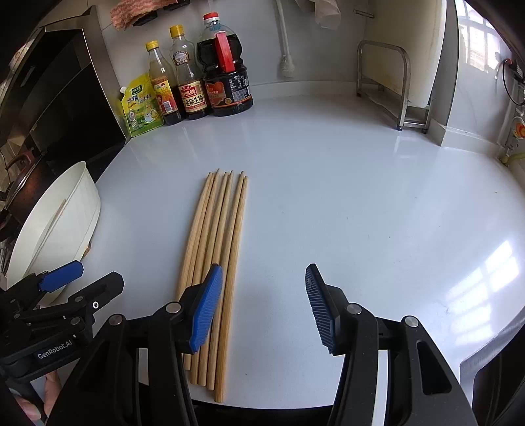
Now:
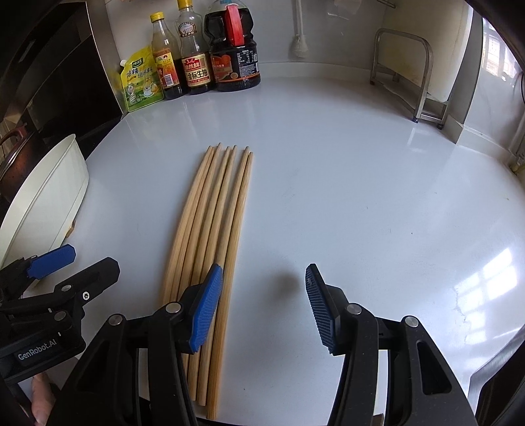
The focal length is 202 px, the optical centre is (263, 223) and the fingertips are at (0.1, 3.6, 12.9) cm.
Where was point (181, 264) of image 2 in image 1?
[190, 280]
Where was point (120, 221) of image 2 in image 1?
[133, 243]
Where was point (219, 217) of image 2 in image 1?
[220, 236]
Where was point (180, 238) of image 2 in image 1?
[188, 257]
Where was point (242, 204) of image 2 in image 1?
[240, 223]
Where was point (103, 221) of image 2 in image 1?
[117, 243]
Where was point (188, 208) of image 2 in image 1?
[194, 230]
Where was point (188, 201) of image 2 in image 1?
[194, 224]
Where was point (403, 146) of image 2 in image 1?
[390, 154]
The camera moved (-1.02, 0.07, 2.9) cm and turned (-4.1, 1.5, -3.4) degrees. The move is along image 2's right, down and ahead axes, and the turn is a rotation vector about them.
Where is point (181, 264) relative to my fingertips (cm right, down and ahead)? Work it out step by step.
Match in image 1: (190, 280)
Lens distortion: small
With the camera's turn undone = (190, 280) rotated by (4.1, -1.5, 3.4) degrees = (182, 261)
Shift in y = 261 - 264 = -3 px, too small to triangulate
Estimated depth ~ 14.0 cm
Right of the camera ~ -6.2 cm
Down from the camera ~ 3.1 cm
From the fingertips = (right, down, depth) - fingertips = (-6.2, 3.1, 14.0) - (0.1, 3.6, 12.9) = (-6.3, -0.5, 1.1) cm
Would closing now pinch that exact spot? no
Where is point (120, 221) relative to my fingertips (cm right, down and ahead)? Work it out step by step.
Match in image 1: (133, 243)
Lens distortion: too large to triangulate
Estimated depth ~ 17.9 cm
Right of the camera ~ -15.5 cm
Down from the camera ~ -0.2 cm
From the fingertips = (right, down, depth) - fingertips = (-15.5, -0.2, 17.9) - (0.1, 3.6, 12.9) = (-15.6, -3.8, 5.0) cm
Would closing now pinch that exact spot? no
